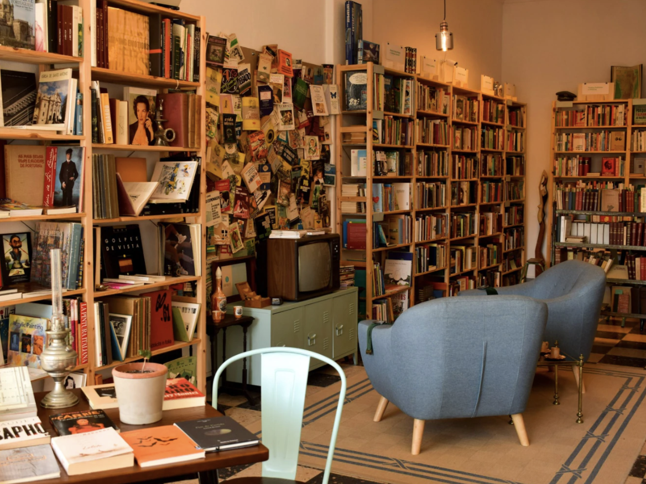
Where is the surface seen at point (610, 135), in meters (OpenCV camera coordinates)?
(3.52, -1.30, 8.85)

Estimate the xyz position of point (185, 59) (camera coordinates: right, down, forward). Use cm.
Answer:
(-77, -102, 399)

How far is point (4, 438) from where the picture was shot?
1752 mm

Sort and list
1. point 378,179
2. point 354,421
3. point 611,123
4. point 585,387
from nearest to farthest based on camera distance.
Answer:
1. point 354,421
2. point 585,387
3. point 378,179
4. point 611,123

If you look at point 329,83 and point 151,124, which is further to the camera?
point 329,83

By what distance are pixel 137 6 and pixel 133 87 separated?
1.45 feet

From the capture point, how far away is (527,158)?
991 cm

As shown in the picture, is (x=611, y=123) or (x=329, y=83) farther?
(x=611, y=123)

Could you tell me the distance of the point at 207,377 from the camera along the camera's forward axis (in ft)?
15.7

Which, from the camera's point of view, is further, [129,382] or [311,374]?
[311,374]

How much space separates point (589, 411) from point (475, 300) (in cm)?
155

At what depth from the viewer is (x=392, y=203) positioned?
6324 mm

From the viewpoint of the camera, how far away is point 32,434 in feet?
5.83

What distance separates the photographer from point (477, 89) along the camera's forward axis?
29.9ft

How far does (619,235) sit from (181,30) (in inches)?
211

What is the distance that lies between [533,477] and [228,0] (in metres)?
3.42

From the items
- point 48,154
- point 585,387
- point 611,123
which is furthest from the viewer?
point 611,123

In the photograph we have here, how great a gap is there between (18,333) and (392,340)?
188cm

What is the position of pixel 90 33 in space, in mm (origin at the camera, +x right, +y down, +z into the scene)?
(-1092, -978, 3354)

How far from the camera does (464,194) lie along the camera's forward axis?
7.86 metres

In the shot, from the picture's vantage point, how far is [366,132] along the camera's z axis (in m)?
5.82

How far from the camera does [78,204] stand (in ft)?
11.1

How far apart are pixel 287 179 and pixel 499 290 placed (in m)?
1.84
